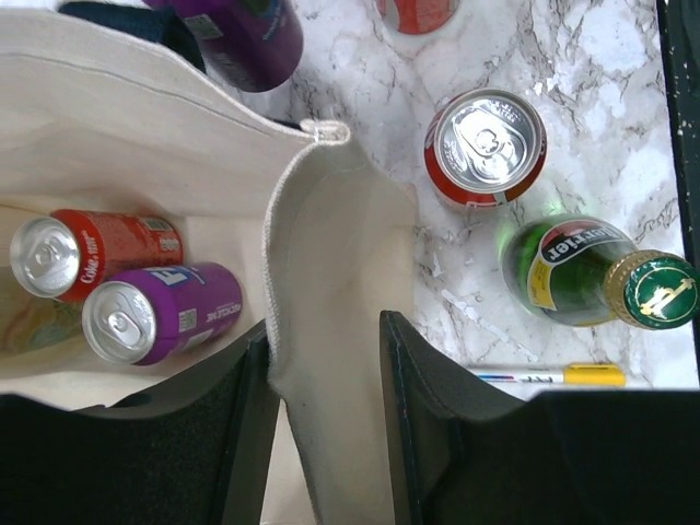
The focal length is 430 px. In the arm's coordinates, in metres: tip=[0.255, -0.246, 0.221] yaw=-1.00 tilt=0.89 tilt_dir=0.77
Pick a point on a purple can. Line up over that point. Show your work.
Purple can: at (149, 314)
Going straight down, the gripper lands at: (401, 288)
Gap right in the image ≈ -0.145 m
Gap up in the image ≈ -0.011 m
Image right, in the arm's axes = (cos(yaw), sin(yaw)) = (cos(-1.00), sin(-1.00)) = (0.540, -0.841)
Image up, in the arm's axes = (-sin(yaw), cos(yaw)) = (0.841, 0.540)
Move = gap right × image right + gap up × image up = -0.145 × (0.540, -0.841) + (-0.011) × (0.841, 0.540) = (-0.088, 0.116) m
Target = tip + move = (0.255, -0.246) + (-0.088, 0.116) = (0.167, -0.130) m
Length of the move = √((-0.088)² + 0.116²) = 0.146 m
Already lined up (within 0.02 m)? 0.146 ≥ 0.02, so no
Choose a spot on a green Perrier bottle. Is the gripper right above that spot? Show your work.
Green Perrier bottle: at (576, 272)
Going straight down, the gripper lands at: (401, 288)
Gap right in the image ≈ 0.094 m
Gap up in the image ≈ 0.015 m
Image right, in the arm's axes = (cos(yaw), sin(yaw)) = (cos(-1.00), sin(-1.00)) = (0.540, -0.841)
Image up, in the arm's axes = (-sin(yaw), cos(yaw)) = (0.841, 0.540)
Move = gap right × image right + gap up × image up = 0.094 × (0.540, -0.841) + 0.015 × (0.841, 0.540) = (0.063, -0.071) m
Target = tip + move = (0.255, -0.246) + (0.063, -0.071) = (0.318, -0.317) m
Length of the move = √(0.063² + (-0.071)²) = 0.095 m
Lined up (within 0.02 m)? 0.095 ≥ 0.02, so no
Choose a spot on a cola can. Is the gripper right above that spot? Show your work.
Cola can: at (485, 152)
Going straight down, the gripper lands at: (401, 288)
Gap right in the image ≈ 0.056 m
Gap up in the image ≈ 0.077 m
Image right, in the arm's axes = (cos(yaw), sin(yaw)) = (cos(-1.00), sin(-1.00)) = (0.540, -0.841)
Image up, in the arm's axes = (-sin(yaw), cos(yaw)) = (0.841, 0.540)
Move = gap right × image right + gap up × image up = 0.056 × (0.540, -0.841) + 0.077 × (0.841, 0.540) = (0.095, -0.006) m
Target = tip + move = (0.255, -0.246) + (0.095, -0.006) = (0.350, -0.252) m
Length of the move = √(0.095² + (-0.006)²) = 0.095 m
Lined up (within 0.02 m)? 0.095 ≥ 0.02, so no
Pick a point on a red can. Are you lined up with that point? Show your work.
Red can: at (63, 252)
Going straight down, the gripper lands at: (401, 288)
Gap right in the image ≈ -0.207 m
Gap up in the image ≈ 0.029 m
Image right, in the arm's axes = (cos(yaw), sin(yaw)) = (cos(-1.00), sin(-1.00)) = (0.540, -0.841)
Image up, in the arm's axes = (-sin(yaw), cos(yaw)) = (0.841, 0.540)
Move = gap right × image right + gap up × image up = -0.207 × (0.540, -0.841) + 0.029 × (0.841, 0.540) = (-0.087, 0.190) m
Target = tip + move = (0.255, -0.246) + (-0.087, 0.190) = (0.168, -0.056) m
Length of the move = √((-0.087)² + 0.190²) = 0.209 m
Lined up (within 0.02 m)? 0.209 ≥ 0.02, so no
